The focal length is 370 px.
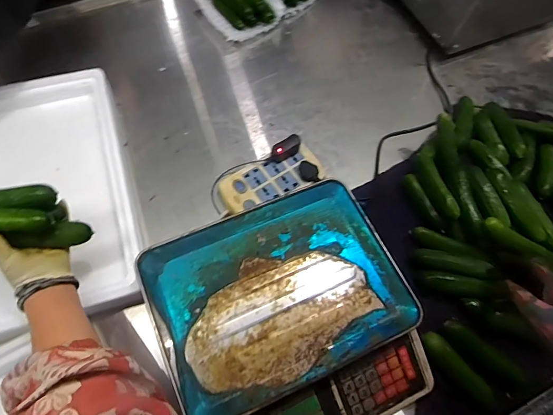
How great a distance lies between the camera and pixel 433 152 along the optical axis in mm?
687

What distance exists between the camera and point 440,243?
625mm

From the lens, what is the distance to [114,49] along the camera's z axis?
95.5cm

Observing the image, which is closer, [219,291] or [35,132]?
[219,291]

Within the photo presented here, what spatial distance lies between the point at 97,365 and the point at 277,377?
0.729 ft

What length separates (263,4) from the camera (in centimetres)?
79.9

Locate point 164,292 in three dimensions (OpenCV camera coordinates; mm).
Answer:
(-149, 113, 483)

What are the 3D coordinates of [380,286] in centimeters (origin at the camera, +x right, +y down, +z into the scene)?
(14.2, 10.8, 51.9)

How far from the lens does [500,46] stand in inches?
35.27

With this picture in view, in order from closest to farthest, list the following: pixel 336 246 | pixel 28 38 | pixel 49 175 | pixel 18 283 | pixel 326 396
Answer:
pixel 18 283, pixel 326 396, pixel 336 246, pixel 49 175, pixel 28 38

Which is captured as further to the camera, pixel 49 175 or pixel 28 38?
pixel 28 38

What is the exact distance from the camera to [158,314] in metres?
0.468

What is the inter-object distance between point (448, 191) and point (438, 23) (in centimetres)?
42.2

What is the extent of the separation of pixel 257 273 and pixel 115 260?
236 millimetres

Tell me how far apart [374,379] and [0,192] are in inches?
21.51

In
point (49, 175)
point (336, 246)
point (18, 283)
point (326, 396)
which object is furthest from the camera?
point (49, 175)

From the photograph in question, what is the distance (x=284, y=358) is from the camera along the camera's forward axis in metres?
0.469

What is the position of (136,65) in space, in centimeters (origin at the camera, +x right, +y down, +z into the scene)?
(-38.2, -38.6, 98.4)

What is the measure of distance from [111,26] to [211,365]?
886mm

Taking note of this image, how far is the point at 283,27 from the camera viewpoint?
0.868 meters

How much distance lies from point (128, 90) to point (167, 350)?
799mm

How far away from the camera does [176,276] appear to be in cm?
49.3
